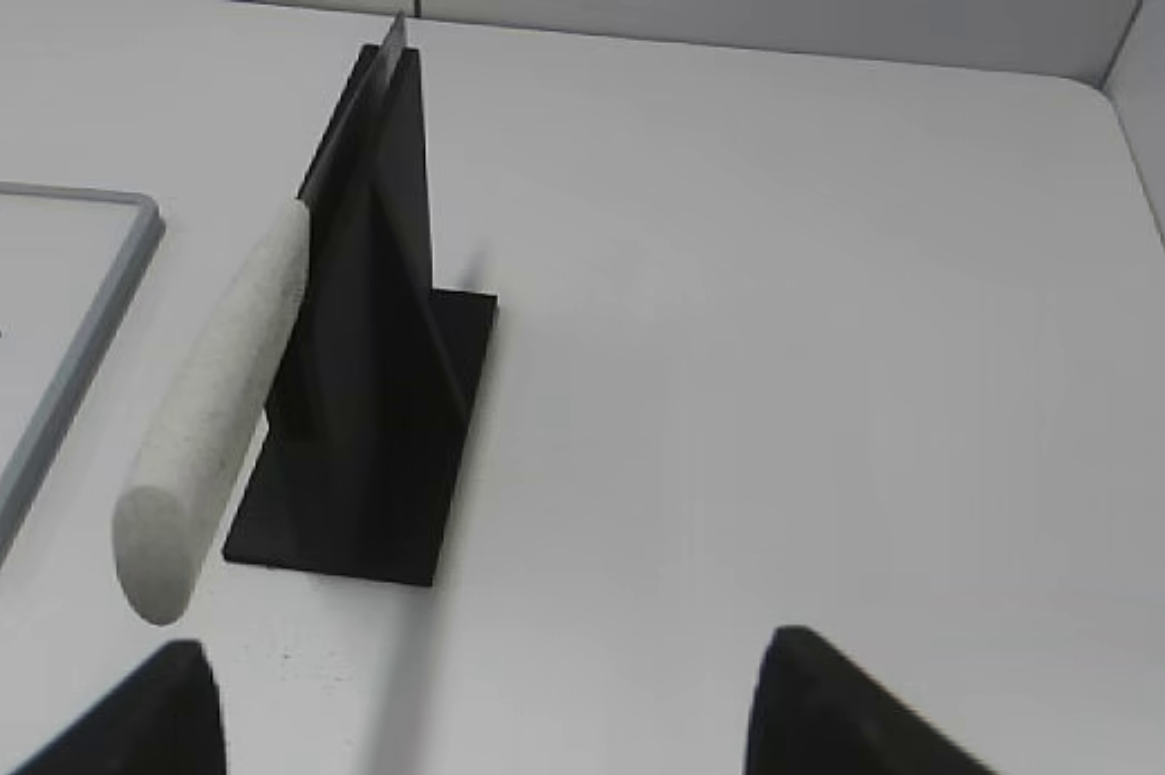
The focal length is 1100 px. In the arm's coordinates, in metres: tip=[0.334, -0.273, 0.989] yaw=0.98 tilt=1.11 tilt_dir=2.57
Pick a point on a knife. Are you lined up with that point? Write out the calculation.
Knife: at (211, 426)
Where the gripper would land, going straight down: below the picture
Gap right in the picture ~ -0.063 m
Gap up in the picture ~ 0.113 m
Picture right, in the arm's axes = (cos(yaw), sin(yaw)) = (cos(0.98), sin(0.98)) = (0.557, 0.830)
Picture up, in the arm's axes = (-sin(yaw), cos(yaw)) = (-0.830, 0.557)
Move = gap right * picture right + gap up * picture up = -0.063 * (0.557, 0.830) + 0.113 * (-0.830, 0.557) = (-0.129, 0.011) m
New position = tip + move = (0.334, -0.273) + (-0.129, 0.011) = (0.205, -0.262) m
Distance to move = sqrt((-0.129)**2 + 0.011**2) = 0.129 m
Lined up (within 0.02 m)? 0.129 >= 0.02, so no
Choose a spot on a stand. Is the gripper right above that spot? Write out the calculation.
Stand: at (370, 359)
Where the gripper would land, going straight down: below the picture
Gap right in the picture ~ -0.043 m
Gap up in the picture ~ 0.220 m
Picture right, in the arm's axes = (cos(yaw), sin(yaw)) = (cos(0.98), sin(0.98)) = (0.557, 0.830)
Picture up, in the arm's axes = (-sin(yaw), cos(yaw)) = (-0.830, 0.557)
Move = gap right * picture right + gap up * picture up = -0.043 * (0.557, 0.830) + 0.220 * (-0.830, 0.557) = (-0.207, 0.087) m
New position = tip + move = (0.334, -0.273) + (-0.207, 0.087) = (0.127, -0.186) m
Distance to move = sqrt((-0.207)**2 + 0.087**2) = 0.225 m
Lined up (within 0.02 m)? 0.225 >= 0.02, so no
